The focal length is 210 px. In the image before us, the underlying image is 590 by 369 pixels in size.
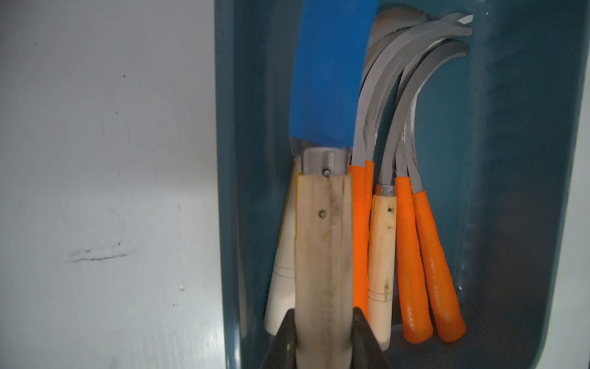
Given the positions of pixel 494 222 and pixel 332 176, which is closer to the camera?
pixel 332 176

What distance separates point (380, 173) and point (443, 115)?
91 millimetres

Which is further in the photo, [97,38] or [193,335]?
[193,335]

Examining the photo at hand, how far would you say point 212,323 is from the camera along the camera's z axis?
16.7 cm

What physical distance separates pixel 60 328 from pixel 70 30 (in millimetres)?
179

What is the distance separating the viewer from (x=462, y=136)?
0.683ft

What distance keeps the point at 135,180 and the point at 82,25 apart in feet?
0.30

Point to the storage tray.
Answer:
(517, 160)

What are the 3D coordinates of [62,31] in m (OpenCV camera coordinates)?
(-0.144, -0.089, 0.125)

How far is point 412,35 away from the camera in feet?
0.56

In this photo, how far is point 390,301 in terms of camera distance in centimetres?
17.5

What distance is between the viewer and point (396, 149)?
0.590 ft

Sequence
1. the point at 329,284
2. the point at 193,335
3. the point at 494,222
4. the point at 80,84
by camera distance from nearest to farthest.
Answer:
1. the point at 329,284
2. the point at 80,84
3. the point at 193,335
4. the point at 494,222

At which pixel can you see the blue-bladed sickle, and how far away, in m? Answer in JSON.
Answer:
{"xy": [322, 239], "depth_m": 0.077}

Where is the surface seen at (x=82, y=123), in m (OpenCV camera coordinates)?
(-0.139, -0.039, 0.130)

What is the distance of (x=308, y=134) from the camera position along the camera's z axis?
8.1cm

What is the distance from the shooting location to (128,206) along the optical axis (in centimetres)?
14.1

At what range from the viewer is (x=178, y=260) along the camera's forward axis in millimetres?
154

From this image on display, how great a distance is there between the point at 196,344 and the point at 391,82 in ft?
0.84
